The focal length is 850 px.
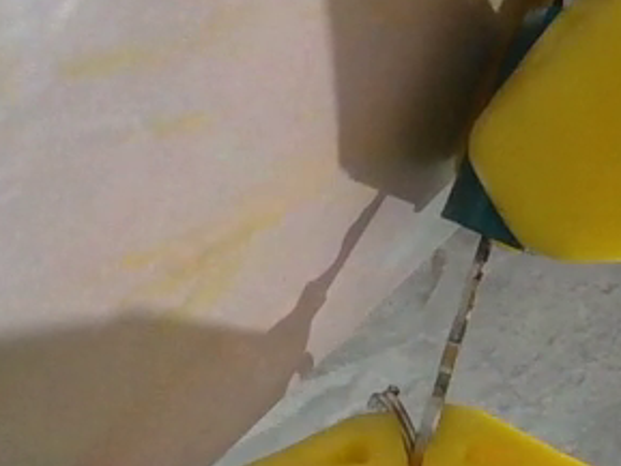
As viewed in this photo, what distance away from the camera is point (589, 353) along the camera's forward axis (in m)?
0.292

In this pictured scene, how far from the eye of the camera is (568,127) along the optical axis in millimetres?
73

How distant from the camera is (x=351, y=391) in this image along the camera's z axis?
0.230 meters

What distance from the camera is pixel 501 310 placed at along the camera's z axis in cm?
27.7

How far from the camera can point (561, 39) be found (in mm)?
72

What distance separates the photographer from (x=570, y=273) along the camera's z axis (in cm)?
30.7

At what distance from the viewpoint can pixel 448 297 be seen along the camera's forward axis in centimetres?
26.6

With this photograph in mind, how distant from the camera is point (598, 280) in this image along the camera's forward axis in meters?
0.315

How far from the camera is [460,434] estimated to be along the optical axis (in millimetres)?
84
